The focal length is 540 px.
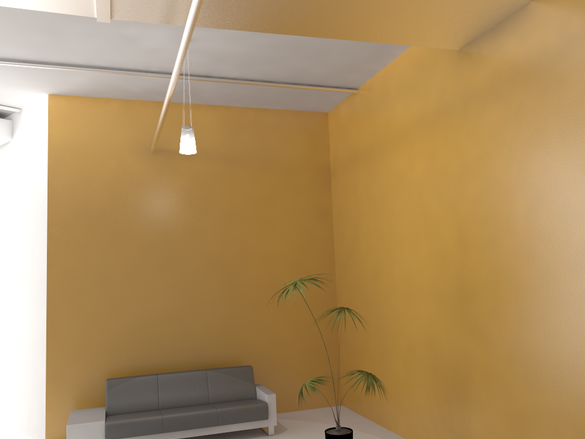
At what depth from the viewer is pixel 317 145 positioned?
8428mm

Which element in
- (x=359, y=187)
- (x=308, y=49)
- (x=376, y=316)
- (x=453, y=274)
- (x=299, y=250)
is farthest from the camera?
(x=299, y=250)

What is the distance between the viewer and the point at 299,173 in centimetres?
828

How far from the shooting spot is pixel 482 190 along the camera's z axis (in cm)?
498

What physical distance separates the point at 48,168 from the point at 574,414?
21.5ft

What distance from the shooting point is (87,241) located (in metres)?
7.22

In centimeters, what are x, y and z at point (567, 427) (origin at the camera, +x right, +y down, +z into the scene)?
(208, 157, 405)

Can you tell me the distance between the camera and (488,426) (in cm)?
491

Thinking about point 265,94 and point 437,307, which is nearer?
point 437,307

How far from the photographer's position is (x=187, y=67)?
654 cm

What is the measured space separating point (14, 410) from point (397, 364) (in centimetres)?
524

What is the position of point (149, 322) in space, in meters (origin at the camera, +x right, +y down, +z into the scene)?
(-1.94, 1.40, 7.35)

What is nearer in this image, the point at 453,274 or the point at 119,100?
the point at 453,274

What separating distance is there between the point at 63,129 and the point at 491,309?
19.0 ft

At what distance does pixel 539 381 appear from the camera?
14.2ft

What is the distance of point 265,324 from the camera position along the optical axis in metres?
7.85

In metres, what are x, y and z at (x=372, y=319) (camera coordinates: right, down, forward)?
(1.06, 1.32, 7.11)

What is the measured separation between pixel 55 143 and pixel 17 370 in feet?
10.3

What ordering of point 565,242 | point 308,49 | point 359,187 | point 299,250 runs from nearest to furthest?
point 565,242
point 308,49
point 359,187
point 299,250

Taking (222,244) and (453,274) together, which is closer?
(453,274)

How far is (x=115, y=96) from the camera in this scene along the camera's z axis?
7.46 meters

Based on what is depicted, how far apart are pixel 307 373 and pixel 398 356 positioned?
1.93 m

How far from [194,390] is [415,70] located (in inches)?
189
